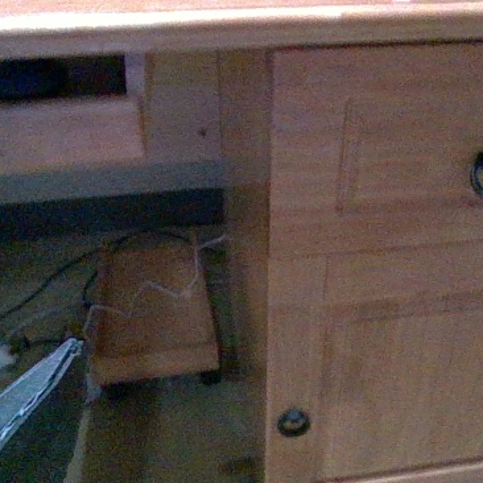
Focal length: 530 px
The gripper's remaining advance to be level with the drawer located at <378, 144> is 14.5 in.
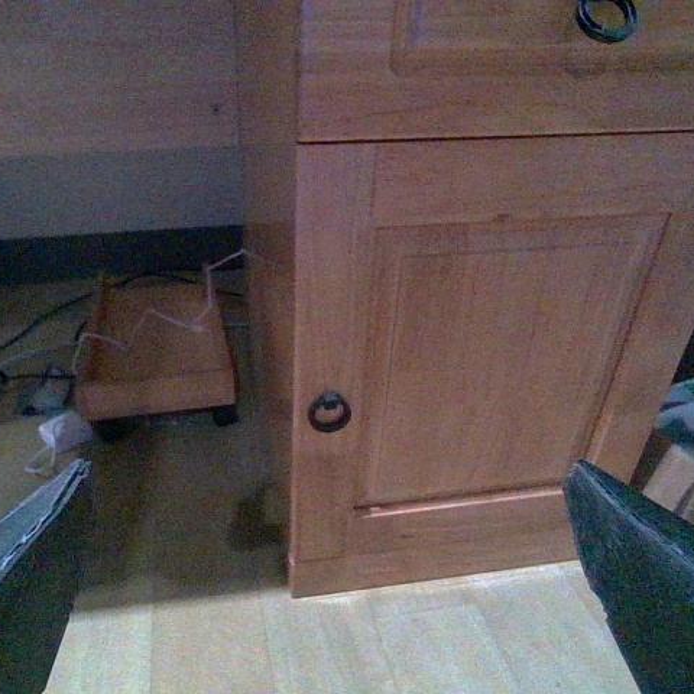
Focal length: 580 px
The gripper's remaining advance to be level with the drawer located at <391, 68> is 14.4 in.
